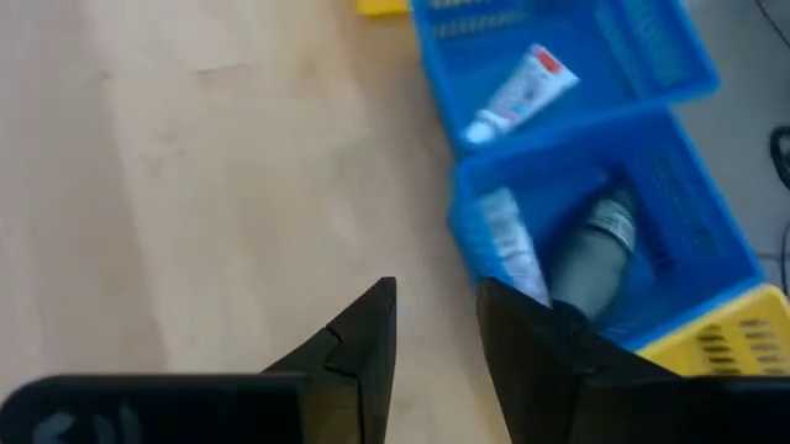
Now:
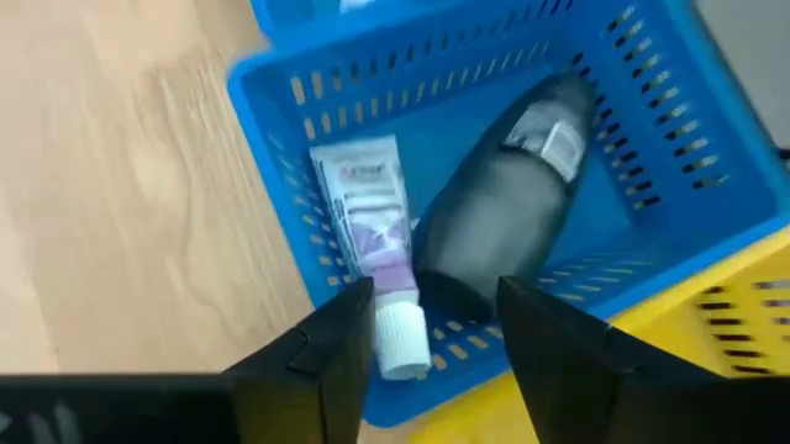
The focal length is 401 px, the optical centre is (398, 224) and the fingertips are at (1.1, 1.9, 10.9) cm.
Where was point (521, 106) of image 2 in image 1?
[595, 199]
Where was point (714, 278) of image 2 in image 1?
[713, 317]
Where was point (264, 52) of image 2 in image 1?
[473, 160]
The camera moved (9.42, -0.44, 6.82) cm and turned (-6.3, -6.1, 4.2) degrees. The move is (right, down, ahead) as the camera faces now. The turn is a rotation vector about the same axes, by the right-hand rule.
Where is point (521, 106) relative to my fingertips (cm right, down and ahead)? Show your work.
In image 1: (595, 199)
Lens distortion: small
With the camera's turn undone = (595, 199) rotated by (6.3, 6.1, -4.2) degrees = (651, 134)
Shift in x = 651 - 521 = 130 px
Pixels from centre = 651 - 398 = 253 px
Depth = (focal length * move right - pixels from centre * move ahead) / shift = (401 * 9.42 - 253 * 6.82) / 130 = (3777.42 - 1725.46) / 130 = 2051.96 / 130 = 15.8 cm
Right of the camera = (x - centre x) * depth / focal length = (521 - 398) * 15.8 / 401 = 4.8 cm
Down from the camera = (y - centre y) * depth / focal length = (106 - 224) * 15.8 / 401 = -4.6 cm
Offset = (right, down, depth) - fingertips = (4.8, -4.6, 15.8) - (1.1, 1.9, 10.9) = (3.7, -6.5, 4.9) cm
Between the fingers? no
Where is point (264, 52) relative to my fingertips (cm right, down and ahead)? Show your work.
In image 1: (473, 160)
Lens distortion: small
With the camera's turn undone = (473, 160) rotated by (6.3, 6.1, -4.2) degrees = (514, 104)
Shift in x = 514 - 264 = 250 px
Pixels from centre = 514 - 398 = 116 px
Depth = (focal length * move right - pixels from centre * move ahead) / shift = (401 * 9.42 - 116 * 6.82) / 250 = (3777.42 - 791.12) / 250 = 2986.3 / 250 = 11.9 cm
Right of the camera = (x - centre x) * depth / focal length = (264 - 398) * 11.9 / 401 = -4.0 cm
Down from the camera = (y - centre y) * depth / focal length = (52 - 224) * 11.9 / 401 = -5.1 cm
Offset = (right, down, depth) - fingertips = (-4.0, -5.1, 11.9) - (1.1, 1.9, 10.9) = (-5.1, -7.0, 1.0) cm
Between the fingers? no
